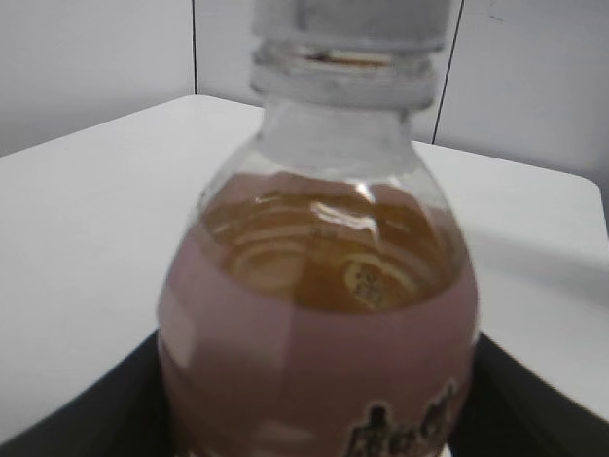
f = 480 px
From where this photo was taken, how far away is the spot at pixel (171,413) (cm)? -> Approximately 8.2 cm.
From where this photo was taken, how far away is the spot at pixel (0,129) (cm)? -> Approximately 50.8 cm.
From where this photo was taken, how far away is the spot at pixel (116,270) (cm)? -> Approximately 32.6 cm.
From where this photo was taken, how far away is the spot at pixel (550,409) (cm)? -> Approximately 7.3 cm.
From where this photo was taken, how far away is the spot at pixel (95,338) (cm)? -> Approximately 27.3 cm.
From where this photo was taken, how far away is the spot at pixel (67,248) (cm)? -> Approximately 34.0 cm.
